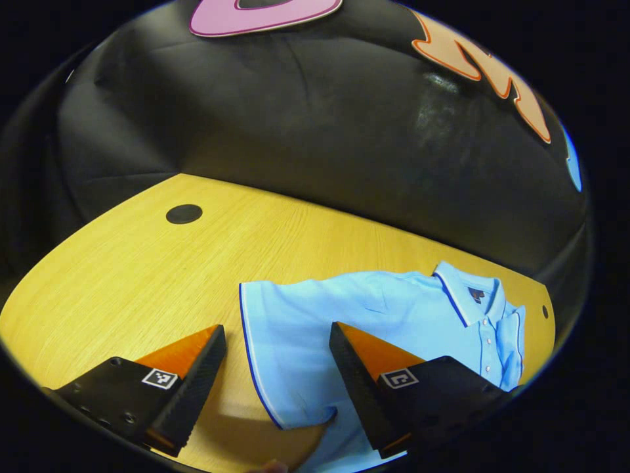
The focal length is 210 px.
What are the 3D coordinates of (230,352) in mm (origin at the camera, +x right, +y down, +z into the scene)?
(-57, 96, 121)

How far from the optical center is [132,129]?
23.3 cm

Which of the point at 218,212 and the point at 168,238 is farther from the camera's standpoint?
the point at 218,212

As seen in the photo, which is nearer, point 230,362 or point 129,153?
point 230,362

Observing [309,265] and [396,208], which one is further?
[396,208]

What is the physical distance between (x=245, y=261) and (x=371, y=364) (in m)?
0.157

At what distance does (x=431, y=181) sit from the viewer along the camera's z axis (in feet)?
0.869

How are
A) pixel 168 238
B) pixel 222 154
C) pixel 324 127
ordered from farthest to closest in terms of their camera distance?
pixel 222 154
pixel 324 127
pixel 168 238

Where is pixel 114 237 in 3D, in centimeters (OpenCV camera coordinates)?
(-24.2, 0.0, 16.9)

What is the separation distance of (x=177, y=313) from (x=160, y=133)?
1.136 feet

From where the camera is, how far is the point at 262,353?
4.96 inches

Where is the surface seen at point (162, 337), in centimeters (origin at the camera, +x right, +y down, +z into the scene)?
(-11.1, 8.8, 10.9)

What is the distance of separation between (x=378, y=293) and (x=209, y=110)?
35.4 cm

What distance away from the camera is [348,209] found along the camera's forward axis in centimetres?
32.5

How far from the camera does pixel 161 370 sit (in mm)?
61

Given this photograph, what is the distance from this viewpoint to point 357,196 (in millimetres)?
307

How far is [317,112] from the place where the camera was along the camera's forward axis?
0.228m

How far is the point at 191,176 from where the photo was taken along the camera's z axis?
1.069 feet

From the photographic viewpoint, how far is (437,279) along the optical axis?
0.232 metres

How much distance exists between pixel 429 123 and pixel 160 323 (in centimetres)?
38.1

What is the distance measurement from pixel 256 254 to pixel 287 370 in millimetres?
132

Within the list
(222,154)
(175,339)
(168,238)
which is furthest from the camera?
(222,154)
